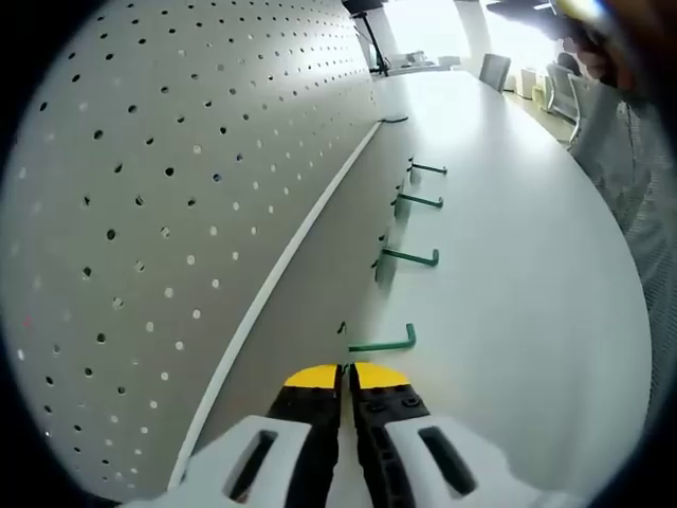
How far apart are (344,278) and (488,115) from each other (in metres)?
0.444

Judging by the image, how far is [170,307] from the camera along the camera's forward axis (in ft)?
0.349

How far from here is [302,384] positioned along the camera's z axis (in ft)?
0.270

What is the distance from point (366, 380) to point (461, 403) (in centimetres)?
5.7

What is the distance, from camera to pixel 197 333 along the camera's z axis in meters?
0.124

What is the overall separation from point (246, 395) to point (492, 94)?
86.8 centimetres

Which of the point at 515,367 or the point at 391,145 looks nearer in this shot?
the point at 515,367

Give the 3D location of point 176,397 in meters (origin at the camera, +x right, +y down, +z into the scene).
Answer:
(-0.116, 0.097, 0.100)

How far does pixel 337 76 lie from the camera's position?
9.67 inches

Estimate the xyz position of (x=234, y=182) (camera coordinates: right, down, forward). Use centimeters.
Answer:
(-7.9, -5.5, 14.3)

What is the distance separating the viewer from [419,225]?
7.10 inches

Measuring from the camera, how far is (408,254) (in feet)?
0.539

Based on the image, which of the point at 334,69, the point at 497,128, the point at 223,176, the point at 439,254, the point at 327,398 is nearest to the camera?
the point at 327,398

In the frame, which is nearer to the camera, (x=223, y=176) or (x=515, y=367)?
(x=515, y=367)

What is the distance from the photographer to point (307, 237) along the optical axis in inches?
8.56

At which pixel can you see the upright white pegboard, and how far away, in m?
[159, 191], 0.093 m

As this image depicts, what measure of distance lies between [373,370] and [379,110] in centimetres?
48.5

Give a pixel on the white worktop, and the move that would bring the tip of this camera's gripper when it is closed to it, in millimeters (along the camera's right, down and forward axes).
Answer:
(529,307), offset (120, -20, -22)

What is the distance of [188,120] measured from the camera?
0.320ft
